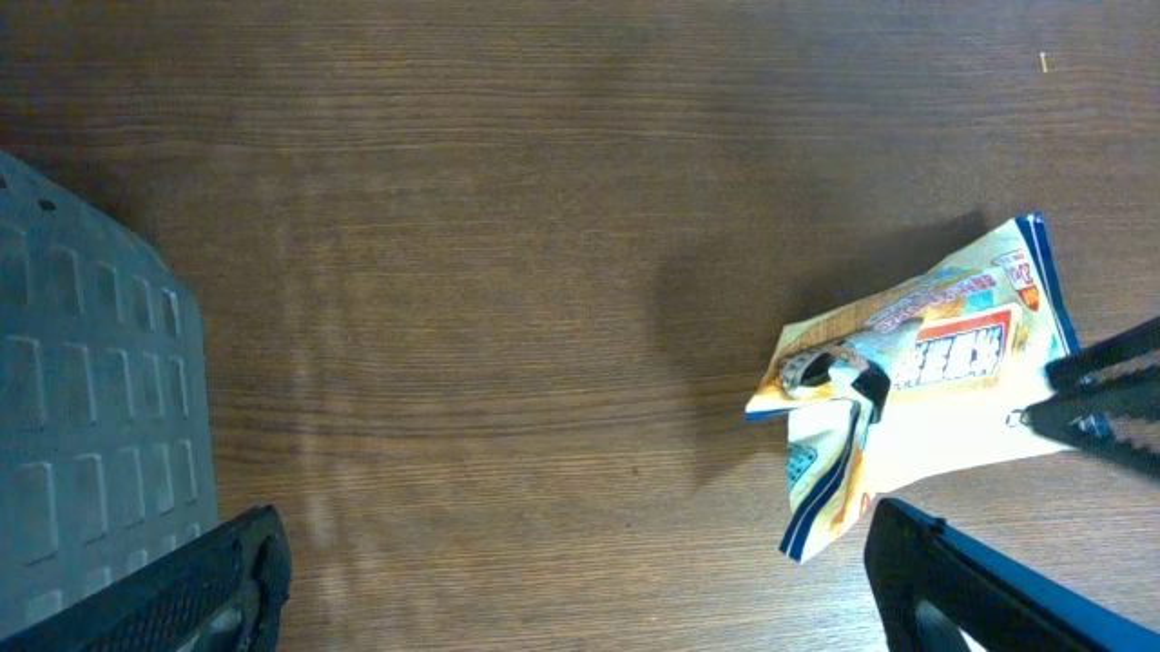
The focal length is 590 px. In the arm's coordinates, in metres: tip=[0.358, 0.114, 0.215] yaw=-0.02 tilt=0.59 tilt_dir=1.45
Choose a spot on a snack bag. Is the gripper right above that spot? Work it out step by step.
Snack bag: at (903, 377)
Spot straight below the gripper: (552, 444)
Error right in the picture ≈ 0.170 m
Error up in the picture ≈ 0.035 m
Picture right, in the arm's axes = (cos(yaw), sin(yaw)) = (cos(-0.02), sin(-0.02)) = (1.000, -0.020)
Picture up, in the arm's axes = (-sin(yaw), cos(yaw)) = (0.020, 1.000)
Move = error right · picture right + error up · picture up = 0.170 · (1.000, -0.020) + 0.035 · (0.020, 1.000) = (0.171, 0.032) m
Target = tip + move = (0.358, 0.114) + (0.171, 0.032) = (0.529, 0.146) m
Length of the move = √(0.171² + 0.032²) = 0.174 m
Lined up (within 0.02 m)? 0.174 ≥ 0.02, so no
